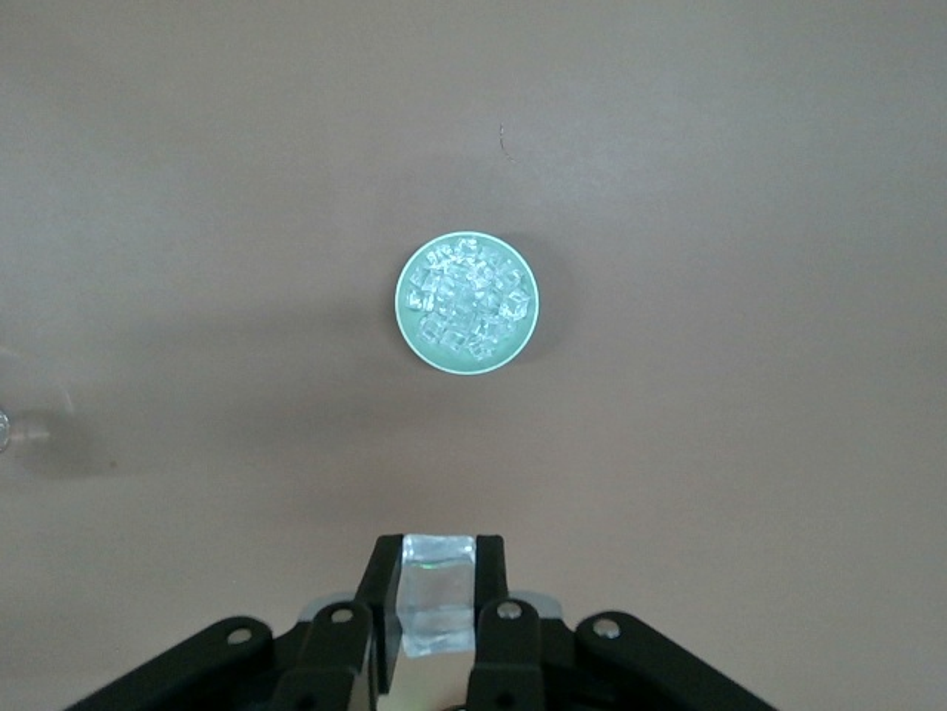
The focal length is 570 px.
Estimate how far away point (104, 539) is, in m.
0.658
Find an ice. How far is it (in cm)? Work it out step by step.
Location: (438, 563)
Edge pixels: (435, 536), (435, 653)
Apparent size = 653 - 536 = 117 px
Physical size ~ 2.9 cm
Distance from the camera = focal length * physical size / apparent size = 570 * 2.9 / 117 = 14.1 cm
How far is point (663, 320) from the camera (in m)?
0.584
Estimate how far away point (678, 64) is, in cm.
52.8
